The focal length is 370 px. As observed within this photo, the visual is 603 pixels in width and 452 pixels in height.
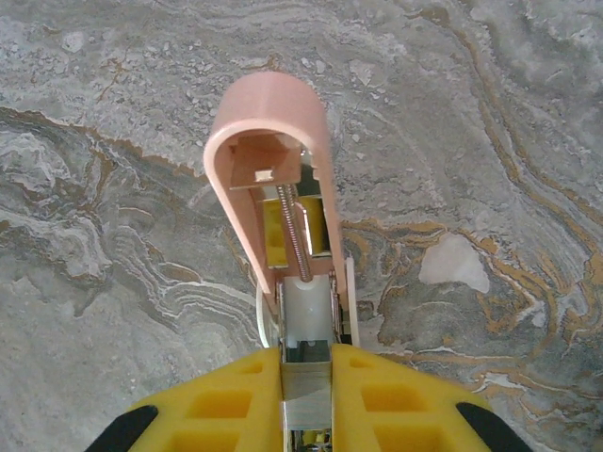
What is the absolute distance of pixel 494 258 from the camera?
0.116m

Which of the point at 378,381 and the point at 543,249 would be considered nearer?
the point at 378,381

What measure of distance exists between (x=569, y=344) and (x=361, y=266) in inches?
2.58

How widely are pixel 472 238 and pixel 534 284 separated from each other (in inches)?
0.90

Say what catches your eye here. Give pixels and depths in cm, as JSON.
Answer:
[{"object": "stapler", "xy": [274, 169], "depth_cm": 6.6}]

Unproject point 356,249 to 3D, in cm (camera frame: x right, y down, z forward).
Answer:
(1.8, 0.8, 12.4)

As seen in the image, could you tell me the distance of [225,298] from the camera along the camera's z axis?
128mm

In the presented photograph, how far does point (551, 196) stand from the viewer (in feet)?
0.383

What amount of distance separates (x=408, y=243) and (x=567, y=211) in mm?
50

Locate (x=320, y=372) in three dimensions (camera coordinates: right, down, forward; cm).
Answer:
(0.4, 3.6, 9.0)

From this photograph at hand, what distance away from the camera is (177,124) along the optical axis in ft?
0.470

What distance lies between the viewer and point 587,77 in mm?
122

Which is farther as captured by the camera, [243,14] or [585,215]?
[243,14]

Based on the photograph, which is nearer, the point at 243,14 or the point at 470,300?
the point at 470,300

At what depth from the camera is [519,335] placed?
0.365ft

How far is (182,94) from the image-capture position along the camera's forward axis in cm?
14.5

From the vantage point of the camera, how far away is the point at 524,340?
4.36 inches
